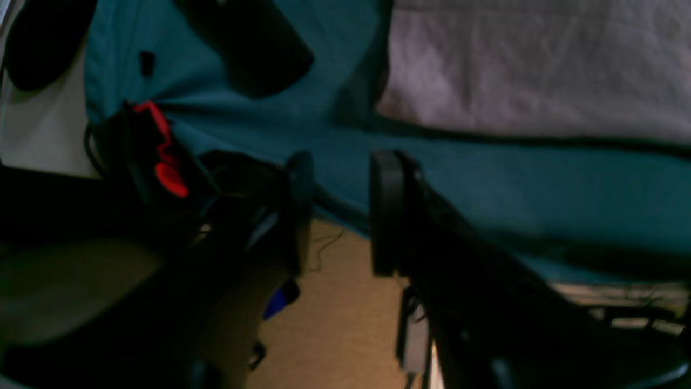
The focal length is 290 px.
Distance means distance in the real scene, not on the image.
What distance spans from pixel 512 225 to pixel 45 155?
1.093ft

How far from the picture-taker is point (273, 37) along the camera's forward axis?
19.5 centimetres

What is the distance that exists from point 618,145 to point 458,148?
0.09 meters

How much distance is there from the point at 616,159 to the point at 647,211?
32 millimetres

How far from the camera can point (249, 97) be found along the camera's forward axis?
0.656ft

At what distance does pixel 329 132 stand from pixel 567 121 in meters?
0.14

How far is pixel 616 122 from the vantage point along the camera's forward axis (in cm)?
16.6

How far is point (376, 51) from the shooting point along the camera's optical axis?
19.1cm

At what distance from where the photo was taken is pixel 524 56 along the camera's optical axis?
176 mm

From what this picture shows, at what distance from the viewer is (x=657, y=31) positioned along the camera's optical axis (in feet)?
0.55

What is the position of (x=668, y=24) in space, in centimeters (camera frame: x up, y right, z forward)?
(10.2, 18.7, 16.8)

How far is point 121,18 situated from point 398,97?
204 mm

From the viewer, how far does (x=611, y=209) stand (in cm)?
16.3

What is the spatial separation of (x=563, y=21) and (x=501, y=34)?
0.04m

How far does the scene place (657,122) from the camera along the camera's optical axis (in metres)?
0.16

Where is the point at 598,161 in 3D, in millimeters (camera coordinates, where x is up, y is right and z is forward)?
(21, 142, 167)

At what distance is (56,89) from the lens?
224mm

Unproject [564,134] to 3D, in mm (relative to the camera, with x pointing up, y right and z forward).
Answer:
(36, 124, 169)
